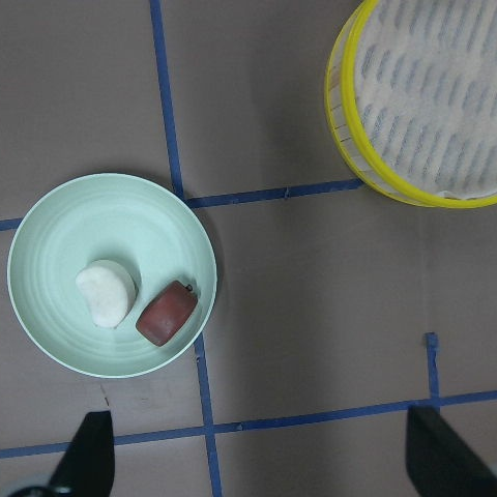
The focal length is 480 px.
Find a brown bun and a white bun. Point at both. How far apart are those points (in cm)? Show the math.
Brown bun: at (168, 314), depth ≈ 44.2 cm
White bun: at (107, 292), depth ≈ 43.7 cm
Gap in the image plane ≈ 5.8 cm
Depth gap = 44.2 - 43.7 = 0.5 cm
Distance = sqrt(gap in the image plane^2 + depth gap^2) = sqrt(5.8^2 + 0.5^2) = 5.8 cm
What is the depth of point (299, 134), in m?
0.46
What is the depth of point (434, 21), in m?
0.40
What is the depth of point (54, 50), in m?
0.44
